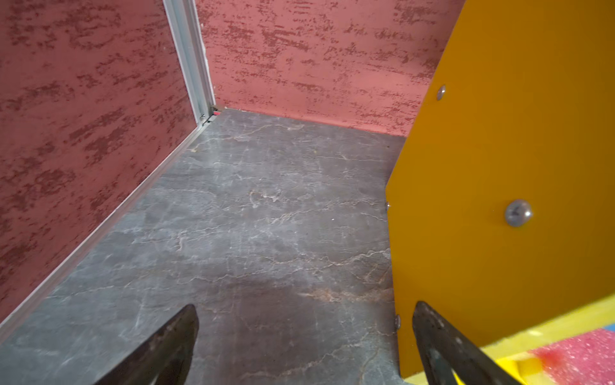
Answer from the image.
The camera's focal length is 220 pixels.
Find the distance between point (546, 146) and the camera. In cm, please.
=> 8.2 cm
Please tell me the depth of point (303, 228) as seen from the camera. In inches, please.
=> 9.8 in
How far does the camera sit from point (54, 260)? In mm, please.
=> 242 mm
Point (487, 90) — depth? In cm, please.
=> 12.2 cm
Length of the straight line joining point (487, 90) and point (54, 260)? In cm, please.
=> 42.2 cm
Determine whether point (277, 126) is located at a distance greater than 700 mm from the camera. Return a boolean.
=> false
